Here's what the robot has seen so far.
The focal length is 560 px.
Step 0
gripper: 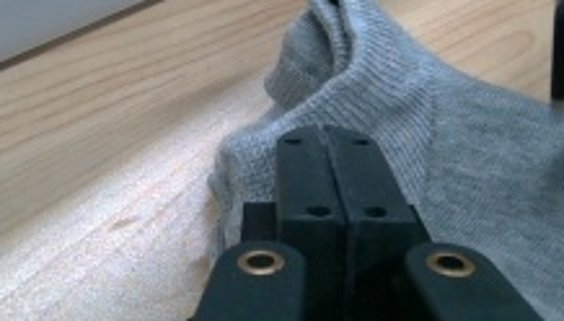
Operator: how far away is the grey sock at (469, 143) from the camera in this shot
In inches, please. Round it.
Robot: 6 inches, roughly.
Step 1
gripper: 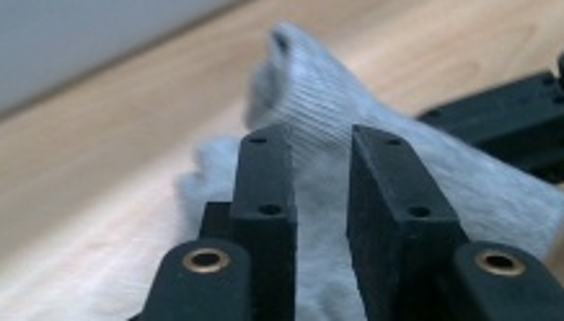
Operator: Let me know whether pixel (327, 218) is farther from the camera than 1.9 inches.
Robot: Yes
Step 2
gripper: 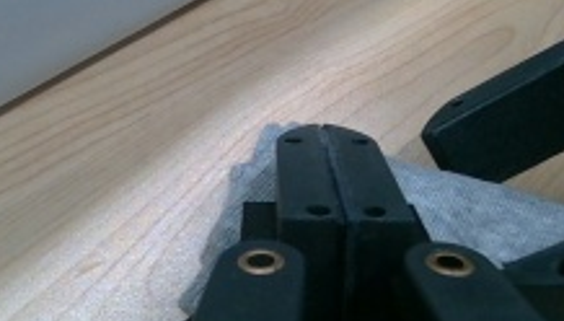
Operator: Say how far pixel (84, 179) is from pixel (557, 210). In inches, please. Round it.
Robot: Looks like 4 inches.
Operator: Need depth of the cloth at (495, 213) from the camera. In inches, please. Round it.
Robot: Its depth is about 4 inches.
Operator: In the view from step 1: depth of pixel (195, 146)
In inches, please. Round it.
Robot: The camera is 7 inches from pixel (195, 146).
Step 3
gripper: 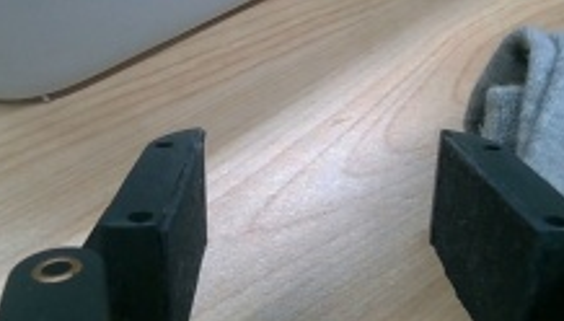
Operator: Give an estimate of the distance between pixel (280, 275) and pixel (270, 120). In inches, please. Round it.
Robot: Best guess: 2 inches.
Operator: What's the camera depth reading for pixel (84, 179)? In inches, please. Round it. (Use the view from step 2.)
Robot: Roughly 5 inches.
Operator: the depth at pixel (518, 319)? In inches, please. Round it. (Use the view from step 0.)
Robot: Maybe 2 inches.
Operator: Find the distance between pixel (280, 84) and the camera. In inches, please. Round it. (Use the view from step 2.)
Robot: 7 inches.
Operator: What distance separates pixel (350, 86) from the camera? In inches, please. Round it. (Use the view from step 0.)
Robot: It's about 4 inches away.
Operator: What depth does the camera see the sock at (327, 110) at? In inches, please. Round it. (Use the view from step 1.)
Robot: The sock at (327, 110) sits about 5 inches away.
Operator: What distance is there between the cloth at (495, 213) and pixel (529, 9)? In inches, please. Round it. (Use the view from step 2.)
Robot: Roughly 6 inches in a straight line.
